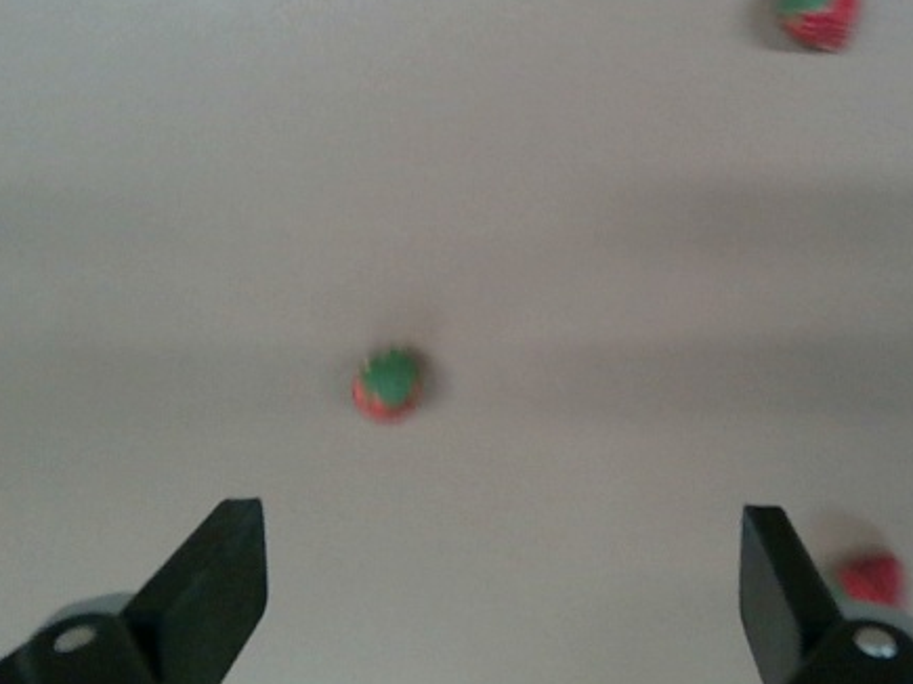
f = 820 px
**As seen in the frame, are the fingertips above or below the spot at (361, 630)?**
Above.

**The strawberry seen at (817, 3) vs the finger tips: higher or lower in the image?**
Higher.

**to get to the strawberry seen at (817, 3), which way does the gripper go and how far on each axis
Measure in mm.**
Right by 112 mm, up by 129 mm, forward by 168 mm.

